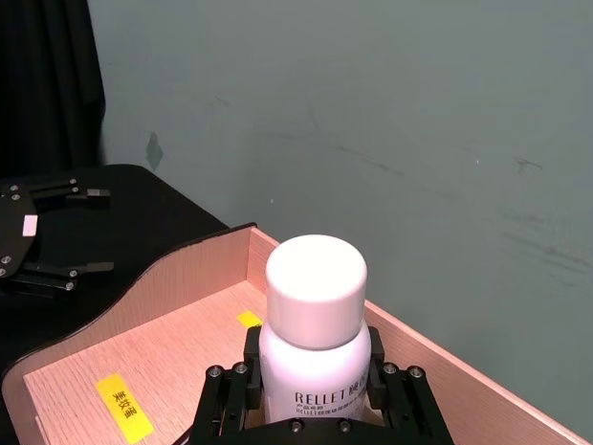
| facial cleanser position in the image | (x=316, y=319) |
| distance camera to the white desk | Not in frame |
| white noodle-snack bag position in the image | No white noodle-snack bag visible |
| the surface at (x=88, y=55) z-depth | 791 millimeters |
